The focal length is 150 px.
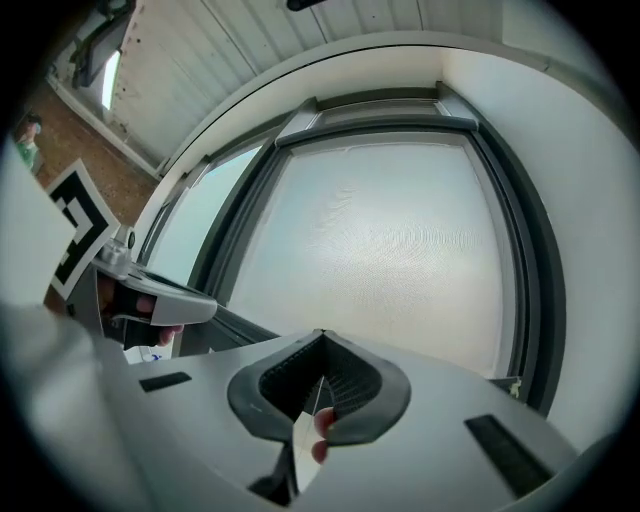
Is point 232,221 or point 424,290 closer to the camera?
point 424,290

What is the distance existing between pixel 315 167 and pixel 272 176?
7.47 inches

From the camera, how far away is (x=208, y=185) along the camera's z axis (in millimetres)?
1008

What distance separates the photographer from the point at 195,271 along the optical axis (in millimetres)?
421

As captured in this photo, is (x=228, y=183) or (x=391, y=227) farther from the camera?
(x=228, y=183)

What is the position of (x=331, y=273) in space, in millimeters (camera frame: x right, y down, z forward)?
(22, 43, 373)

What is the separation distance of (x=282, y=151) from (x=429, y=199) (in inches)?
24.84

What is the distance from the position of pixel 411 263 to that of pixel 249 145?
60.42 inches

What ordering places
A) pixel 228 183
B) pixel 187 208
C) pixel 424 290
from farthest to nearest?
pixel 187 208 → pixel 228 183 → pixel 424 290

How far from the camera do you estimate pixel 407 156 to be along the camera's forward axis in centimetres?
43.5

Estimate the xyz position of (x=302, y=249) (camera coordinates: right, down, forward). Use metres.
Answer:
(-0.058, -0.019, 0.432)

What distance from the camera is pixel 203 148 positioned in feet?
4.665

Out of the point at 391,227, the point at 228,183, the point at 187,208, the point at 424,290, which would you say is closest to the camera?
the point at 424,290

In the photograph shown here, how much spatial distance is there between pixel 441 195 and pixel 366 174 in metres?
0.244

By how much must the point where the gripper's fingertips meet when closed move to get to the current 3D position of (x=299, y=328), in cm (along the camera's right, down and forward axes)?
(-5.0, 12.4, 23.8)

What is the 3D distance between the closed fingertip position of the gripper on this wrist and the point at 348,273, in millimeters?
261

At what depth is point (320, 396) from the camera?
22.4cm

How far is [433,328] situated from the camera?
0.812 feet

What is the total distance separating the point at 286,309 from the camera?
37.7 cm

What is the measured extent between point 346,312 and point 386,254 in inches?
6.48

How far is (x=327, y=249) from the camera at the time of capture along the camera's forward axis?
403 millimetres

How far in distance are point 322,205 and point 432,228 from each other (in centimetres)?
32.5

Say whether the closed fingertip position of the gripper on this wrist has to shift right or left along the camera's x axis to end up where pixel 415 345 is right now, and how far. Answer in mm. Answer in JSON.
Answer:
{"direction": "right", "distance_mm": 193}

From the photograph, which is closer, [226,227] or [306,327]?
[306,327]

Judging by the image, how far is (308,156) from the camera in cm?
62.6

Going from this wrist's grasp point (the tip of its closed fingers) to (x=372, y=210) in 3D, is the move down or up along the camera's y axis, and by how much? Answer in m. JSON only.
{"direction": "up", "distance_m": 0.181}

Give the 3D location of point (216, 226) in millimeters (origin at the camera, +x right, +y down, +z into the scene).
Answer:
(-378, -106, 467)
